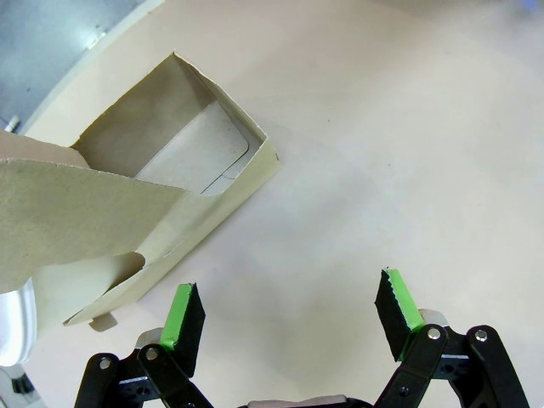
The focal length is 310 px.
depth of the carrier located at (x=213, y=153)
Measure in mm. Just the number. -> 248
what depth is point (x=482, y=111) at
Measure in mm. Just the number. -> 217
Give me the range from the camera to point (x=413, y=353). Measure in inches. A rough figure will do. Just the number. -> 3
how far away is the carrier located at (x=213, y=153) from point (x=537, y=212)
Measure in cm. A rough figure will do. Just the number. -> 30
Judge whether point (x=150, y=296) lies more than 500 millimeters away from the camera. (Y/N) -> N.
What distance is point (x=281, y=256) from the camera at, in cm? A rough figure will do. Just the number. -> 24
